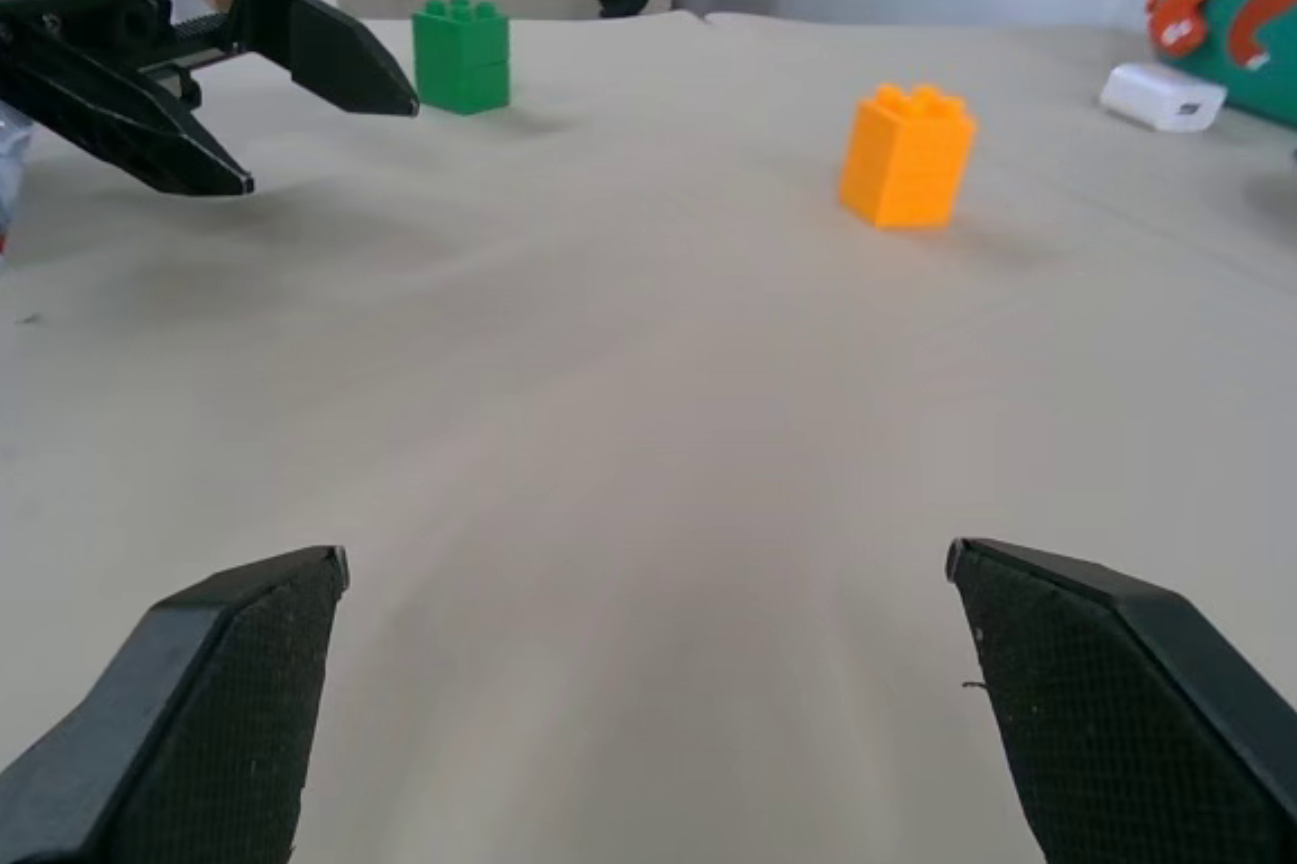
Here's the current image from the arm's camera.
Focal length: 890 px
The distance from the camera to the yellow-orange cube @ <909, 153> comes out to 31.3cm.
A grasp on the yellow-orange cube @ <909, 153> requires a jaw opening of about 4.4cm.
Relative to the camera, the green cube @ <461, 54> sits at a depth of 39.2cm.
